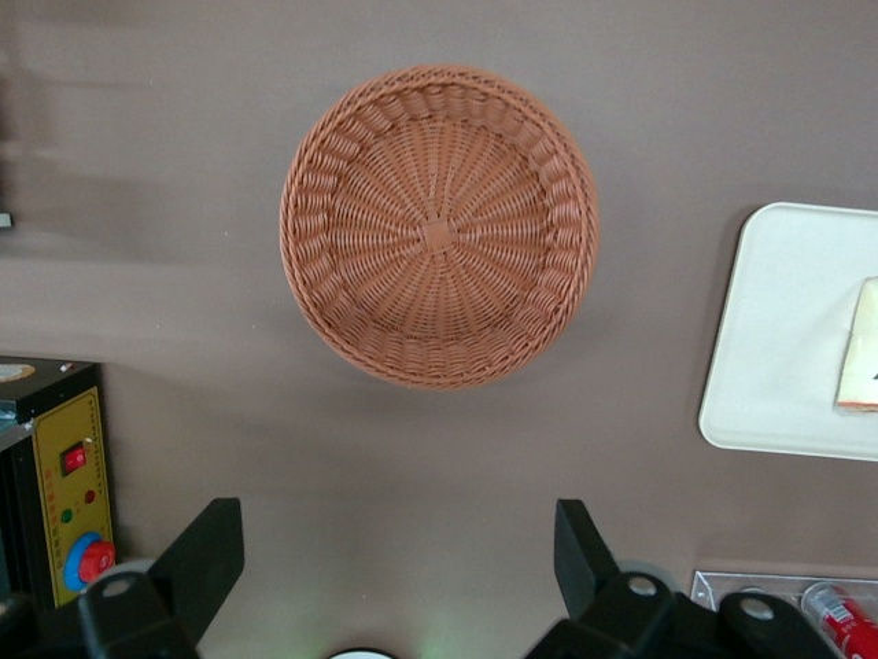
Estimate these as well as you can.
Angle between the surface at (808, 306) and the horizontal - 0 deg
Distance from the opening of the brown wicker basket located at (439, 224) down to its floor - 4.8 cm
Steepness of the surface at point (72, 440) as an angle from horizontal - 89 deg
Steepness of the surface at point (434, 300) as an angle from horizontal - 2 deg
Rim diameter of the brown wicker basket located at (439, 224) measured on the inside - 27.4 cm
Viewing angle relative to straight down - 13 deg
